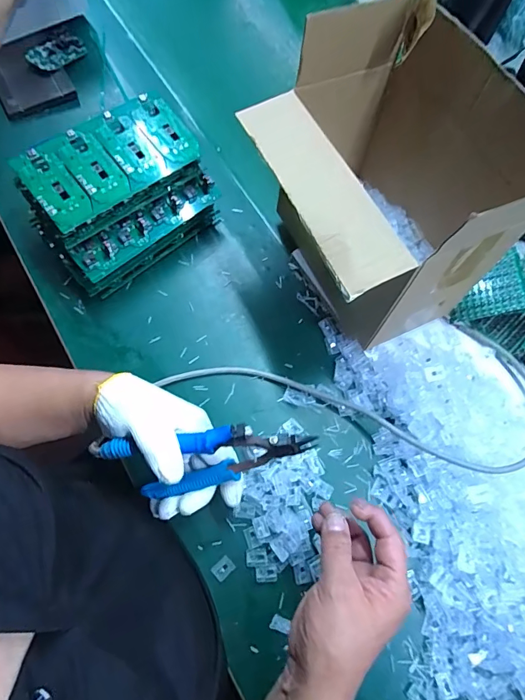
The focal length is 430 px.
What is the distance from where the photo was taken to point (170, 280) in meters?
0.538

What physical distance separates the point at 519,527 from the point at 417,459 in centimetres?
10.9

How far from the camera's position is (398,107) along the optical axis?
475 mm

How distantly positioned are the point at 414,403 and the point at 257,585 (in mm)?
248

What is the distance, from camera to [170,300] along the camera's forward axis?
20.66 inches

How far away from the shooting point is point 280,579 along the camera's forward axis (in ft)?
1.376

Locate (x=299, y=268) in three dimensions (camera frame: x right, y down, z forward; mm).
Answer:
(47, -103, 554)

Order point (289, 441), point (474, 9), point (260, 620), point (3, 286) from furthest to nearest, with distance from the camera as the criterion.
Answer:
point (3, 286) → point (474, 9) → point (260, 620) → point (289, 441)

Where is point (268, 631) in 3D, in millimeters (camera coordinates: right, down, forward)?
(5, 273, 404)

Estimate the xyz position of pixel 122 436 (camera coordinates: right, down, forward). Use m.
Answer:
(-0.123, 0.077, 0.372)

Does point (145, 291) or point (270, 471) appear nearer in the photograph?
point (270, 471)

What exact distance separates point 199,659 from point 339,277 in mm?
341

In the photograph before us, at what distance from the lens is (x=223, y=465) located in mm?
398

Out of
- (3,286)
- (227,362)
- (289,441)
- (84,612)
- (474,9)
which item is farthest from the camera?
(3,286)

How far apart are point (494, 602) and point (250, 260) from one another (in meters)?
0.451

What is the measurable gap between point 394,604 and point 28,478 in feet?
0.951

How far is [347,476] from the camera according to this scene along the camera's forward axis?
46.5 cm

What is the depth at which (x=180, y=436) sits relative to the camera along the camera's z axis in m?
0.373

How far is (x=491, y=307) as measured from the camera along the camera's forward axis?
50.7cm

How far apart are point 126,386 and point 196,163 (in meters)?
0.277

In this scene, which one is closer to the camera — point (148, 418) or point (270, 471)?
point (148, 418)

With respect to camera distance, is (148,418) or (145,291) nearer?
(148,418)

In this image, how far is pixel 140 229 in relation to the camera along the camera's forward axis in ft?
1.641
